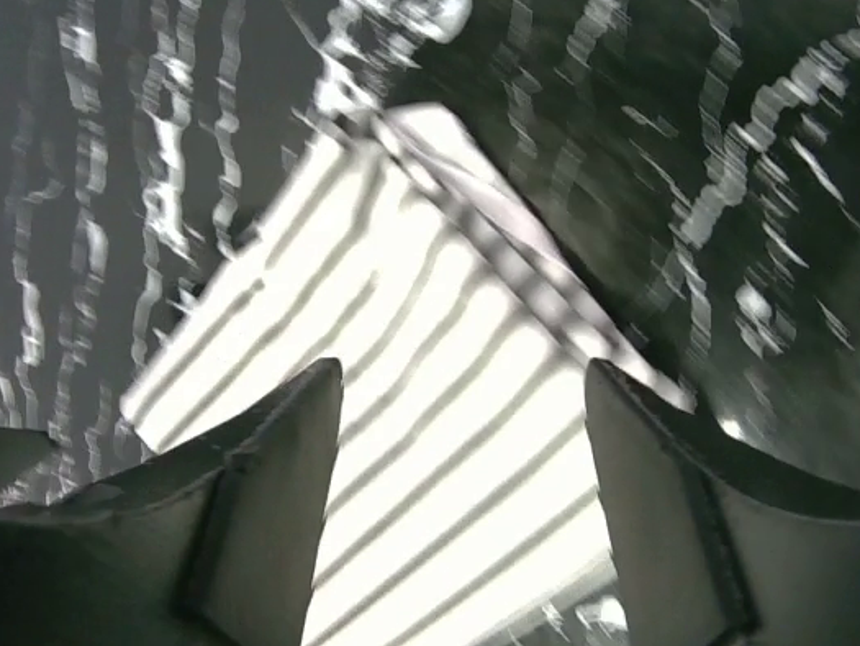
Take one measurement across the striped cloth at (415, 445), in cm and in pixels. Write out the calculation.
Actual span ≈ 17.8 cm
Endpoints: (249, 243), (545, 602)
Span in the image = √((545 − 249)² + (602 − 243)²) = 465 px
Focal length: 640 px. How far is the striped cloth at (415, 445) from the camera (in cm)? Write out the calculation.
Distance from the camera = focal length × actual span / span in the image = 640 × 17.8 / 465 = 24.5 cm
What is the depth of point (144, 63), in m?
0.30
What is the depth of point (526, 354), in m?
0.21
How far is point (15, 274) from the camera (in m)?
0.37
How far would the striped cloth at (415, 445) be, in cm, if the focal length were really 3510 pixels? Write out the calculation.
Distance from the camera = focal length × actual span / span in the image = 3510 × 17.8 / 465 = 134.4 cm
